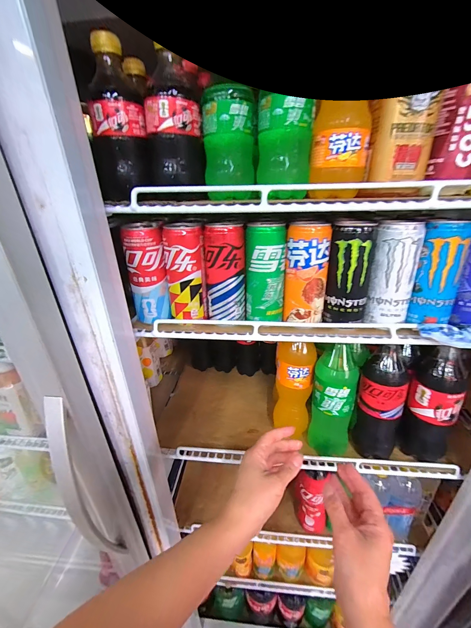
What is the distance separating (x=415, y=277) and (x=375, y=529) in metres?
0.31

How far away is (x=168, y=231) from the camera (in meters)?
0.36

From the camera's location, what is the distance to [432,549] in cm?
54.1

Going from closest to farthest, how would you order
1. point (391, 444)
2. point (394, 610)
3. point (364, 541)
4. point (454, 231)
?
point (364, 541), point (454, 231), point (391, 444), point (394, 610)

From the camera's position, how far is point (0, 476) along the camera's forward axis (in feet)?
2.19

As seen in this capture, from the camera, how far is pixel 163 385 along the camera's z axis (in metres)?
0.73

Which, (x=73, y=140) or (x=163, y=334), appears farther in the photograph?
(x=163, y=334)

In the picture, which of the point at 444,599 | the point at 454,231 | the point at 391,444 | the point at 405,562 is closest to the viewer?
the point at 454,231

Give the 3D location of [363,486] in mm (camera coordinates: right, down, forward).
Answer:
(166, 224, 345)

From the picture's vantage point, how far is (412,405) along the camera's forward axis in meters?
0.46

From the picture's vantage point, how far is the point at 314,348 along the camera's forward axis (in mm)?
493

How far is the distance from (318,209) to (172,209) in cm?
17.1

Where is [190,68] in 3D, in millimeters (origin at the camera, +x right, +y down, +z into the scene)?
(-56, -310, 337)

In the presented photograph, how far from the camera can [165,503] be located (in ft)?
1.73

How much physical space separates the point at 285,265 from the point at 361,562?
13.58 inches

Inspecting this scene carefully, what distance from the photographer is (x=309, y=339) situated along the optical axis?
381mm

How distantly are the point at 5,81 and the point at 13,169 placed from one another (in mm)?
67

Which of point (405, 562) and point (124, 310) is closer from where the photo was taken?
point (124, 310)

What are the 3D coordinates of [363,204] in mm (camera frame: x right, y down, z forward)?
(142, -121, 296)

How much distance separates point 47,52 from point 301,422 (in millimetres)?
609

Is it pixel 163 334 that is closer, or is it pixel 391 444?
pixel 163 334

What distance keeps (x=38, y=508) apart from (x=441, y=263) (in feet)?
3.32

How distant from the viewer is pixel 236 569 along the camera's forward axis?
73.9cm
